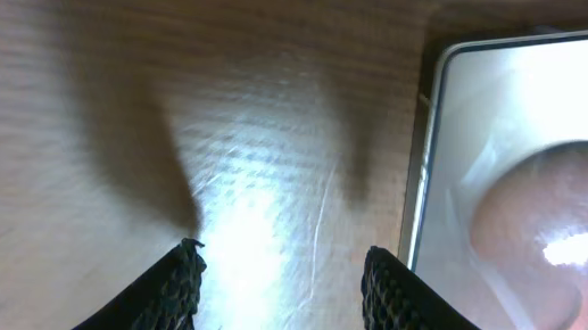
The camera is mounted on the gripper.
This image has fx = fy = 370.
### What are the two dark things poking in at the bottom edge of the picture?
The gripper's fingertips

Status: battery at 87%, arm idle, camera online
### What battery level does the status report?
87%

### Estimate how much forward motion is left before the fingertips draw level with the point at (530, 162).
2.1 cm.

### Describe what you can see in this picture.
A close view looks down on a glossy dark brown surface with bright light reflecting off it and a few soft shadows. On the right is part of a pale, shiny item with a dark rim and a rounded corner, with a brownish rounded shape showing inside its outline. Two black ridged gripper tips reach in from the bottom.

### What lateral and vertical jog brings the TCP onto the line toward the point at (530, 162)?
The move is 7.3 cm right and 2.0 cm up.

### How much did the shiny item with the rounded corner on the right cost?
I can't tell its price from the photo.

